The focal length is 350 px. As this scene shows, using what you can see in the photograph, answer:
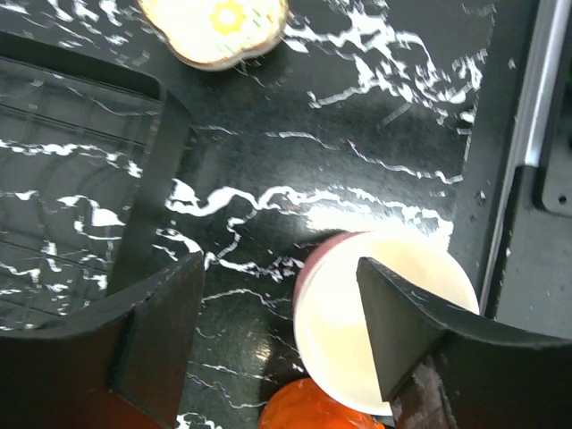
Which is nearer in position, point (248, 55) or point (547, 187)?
point (248, 55)

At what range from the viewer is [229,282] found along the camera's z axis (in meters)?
0.256

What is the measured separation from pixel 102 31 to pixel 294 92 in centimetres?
15.2

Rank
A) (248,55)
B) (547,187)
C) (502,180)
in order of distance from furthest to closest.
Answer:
(502,180)
(547,187)
(248,55)

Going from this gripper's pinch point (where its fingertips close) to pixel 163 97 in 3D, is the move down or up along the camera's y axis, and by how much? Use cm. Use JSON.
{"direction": "up", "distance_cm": 8.2}

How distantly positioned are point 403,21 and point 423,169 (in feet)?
0.371

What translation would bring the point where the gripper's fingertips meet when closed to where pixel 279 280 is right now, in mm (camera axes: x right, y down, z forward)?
(-4, 26, 107)

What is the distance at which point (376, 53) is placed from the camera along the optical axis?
10.21 inches

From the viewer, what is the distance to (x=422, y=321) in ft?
0.272

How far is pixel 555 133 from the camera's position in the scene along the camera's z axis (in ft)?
0.817

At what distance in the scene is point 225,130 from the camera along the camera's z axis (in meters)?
0.258

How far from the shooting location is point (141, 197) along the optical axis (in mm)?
193

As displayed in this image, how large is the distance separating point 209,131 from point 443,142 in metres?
0.174

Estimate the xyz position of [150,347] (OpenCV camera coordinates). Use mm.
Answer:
(-35, 33, 88)

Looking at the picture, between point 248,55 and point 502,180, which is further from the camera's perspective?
point 502,180

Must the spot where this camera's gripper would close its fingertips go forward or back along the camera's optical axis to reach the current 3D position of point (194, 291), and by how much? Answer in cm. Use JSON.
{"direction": "back", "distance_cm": 1.9}

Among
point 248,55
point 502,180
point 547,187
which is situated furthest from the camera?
point 502,180

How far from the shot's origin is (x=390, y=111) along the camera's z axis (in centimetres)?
25.9

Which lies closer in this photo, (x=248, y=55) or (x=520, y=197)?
(x=248, y=55)

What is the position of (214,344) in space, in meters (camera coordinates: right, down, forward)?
(-0.053, 0.093, 0.255)

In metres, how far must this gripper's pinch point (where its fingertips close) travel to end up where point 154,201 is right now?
0.108

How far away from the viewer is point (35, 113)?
25.9 centimetres

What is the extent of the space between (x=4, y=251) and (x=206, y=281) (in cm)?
15.2

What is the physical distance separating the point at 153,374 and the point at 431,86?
26.2 cm

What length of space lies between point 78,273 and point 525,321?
332 mm

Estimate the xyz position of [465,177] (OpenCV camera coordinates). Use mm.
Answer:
(136, -31, 265)

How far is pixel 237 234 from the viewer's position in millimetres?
257
